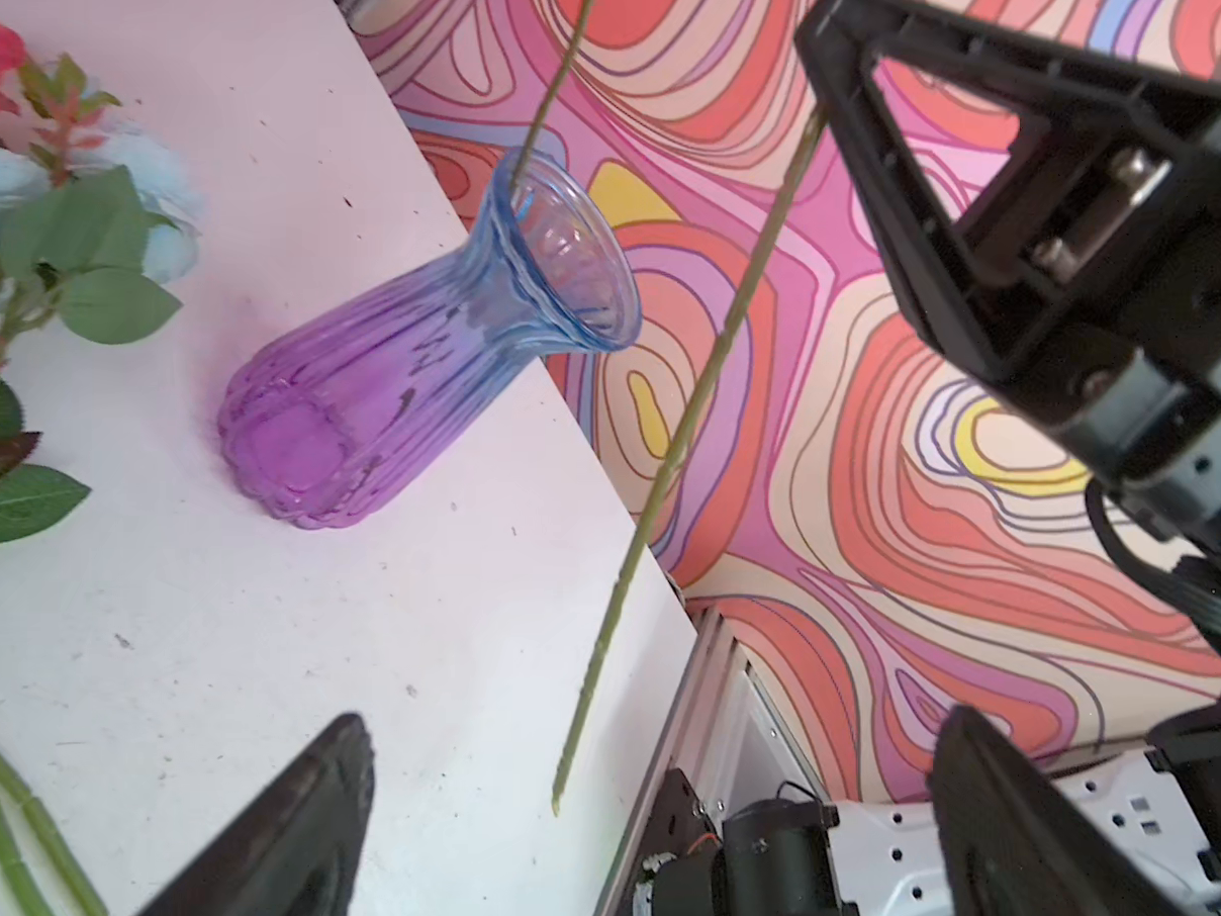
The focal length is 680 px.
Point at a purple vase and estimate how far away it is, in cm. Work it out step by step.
Position in the image: (355, 396)
Edges: (256, 498), (603, 221)
Apparent size = sqrt((603 - 256)^2 + (498 - 221)^2) = 444 px
Real size ≈ 22.7 cm
Depth = focal length * real size / apparent size = 680 * 22.7 / 444 = 34.8 cm
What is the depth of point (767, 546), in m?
0.718
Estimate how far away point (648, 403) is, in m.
0.725
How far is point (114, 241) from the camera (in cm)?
29.7
